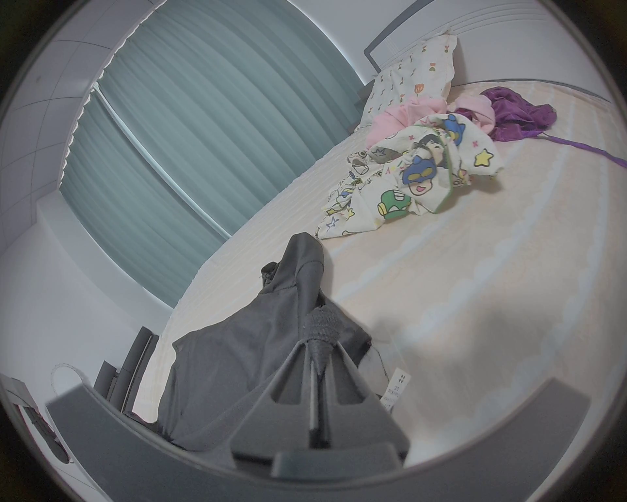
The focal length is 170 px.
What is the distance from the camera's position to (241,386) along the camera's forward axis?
0.560 ft

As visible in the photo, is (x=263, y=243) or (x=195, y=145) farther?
(x=195, y=145)

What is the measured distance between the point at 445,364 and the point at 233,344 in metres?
0.28

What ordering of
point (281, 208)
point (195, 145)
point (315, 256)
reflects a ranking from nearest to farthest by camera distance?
point (315, 256)
point (281, 208)
point (195, 145)

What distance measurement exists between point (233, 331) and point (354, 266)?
9.05 inches

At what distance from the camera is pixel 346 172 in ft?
1.56

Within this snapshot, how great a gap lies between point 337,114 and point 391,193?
1427 millimetres

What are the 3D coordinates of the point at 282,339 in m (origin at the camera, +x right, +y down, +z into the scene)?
(-0.034, 0.099, 0.175)

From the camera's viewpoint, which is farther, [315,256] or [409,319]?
[315,256]

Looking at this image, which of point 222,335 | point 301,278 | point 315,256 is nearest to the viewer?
point 301,278

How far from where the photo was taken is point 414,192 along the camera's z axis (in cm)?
17.7

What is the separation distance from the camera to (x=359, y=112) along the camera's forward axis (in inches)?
45.94

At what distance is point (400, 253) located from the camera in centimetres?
17.1

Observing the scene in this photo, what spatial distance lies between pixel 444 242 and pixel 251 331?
0.890 ft

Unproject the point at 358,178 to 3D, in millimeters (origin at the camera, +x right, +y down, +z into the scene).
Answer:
(87, -140, 305)

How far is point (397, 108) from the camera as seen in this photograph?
7.77 inches

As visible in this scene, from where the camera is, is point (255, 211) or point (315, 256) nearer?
point (315, 256)

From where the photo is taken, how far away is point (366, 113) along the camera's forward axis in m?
0.80

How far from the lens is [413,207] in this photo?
0.19 meters

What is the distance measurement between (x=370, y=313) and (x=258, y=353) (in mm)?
152

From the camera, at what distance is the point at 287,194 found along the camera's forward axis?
85.2 centimetres

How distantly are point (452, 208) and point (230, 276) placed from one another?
57.4cm

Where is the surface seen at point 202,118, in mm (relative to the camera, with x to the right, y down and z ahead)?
(-878, -1060, 982)
